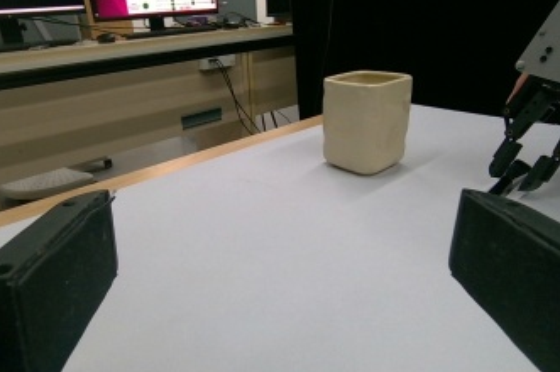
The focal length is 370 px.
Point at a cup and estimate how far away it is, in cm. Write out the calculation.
Pixel: (367, 95)
Edge pixels: (323, 122), (406, 122)
Span in pixels = 406 - 323 = 83 px
True span ≈ 9.5 cm
Distance = focal length * true span / span in pixels = 370 * 9.5 / 83 = 42.3 cm
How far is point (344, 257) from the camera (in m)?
0.300
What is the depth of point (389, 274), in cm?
27.7
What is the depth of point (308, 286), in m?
0.272
